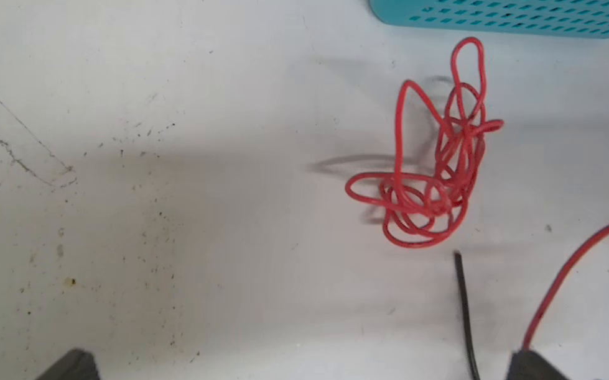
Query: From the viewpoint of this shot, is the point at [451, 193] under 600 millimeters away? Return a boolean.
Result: true
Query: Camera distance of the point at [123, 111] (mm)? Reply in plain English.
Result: The camera depth at the point at [123, 111] is 198 millimeters.
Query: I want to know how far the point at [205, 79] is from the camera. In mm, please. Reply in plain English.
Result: The point at [205, 79] appears at a camera distance of 212 millimeters.
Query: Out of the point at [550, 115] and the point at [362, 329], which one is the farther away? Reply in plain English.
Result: Of the point at [550, 115] and the point at [362, 329], the one with the larger depth is the point at [550, 115].
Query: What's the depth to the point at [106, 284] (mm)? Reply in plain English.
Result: The point at [106, 284] sits 184 millimeters from the camera.
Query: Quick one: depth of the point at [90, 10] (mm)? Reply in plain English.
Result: The distance between the lens and the point at [90, 10] is 202 millimeters.
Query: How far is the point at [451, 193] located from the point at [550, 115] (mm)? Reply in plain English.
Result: The point at [550, 115] lies at a distance from the point at [451, 193] of about 101 millimeters.
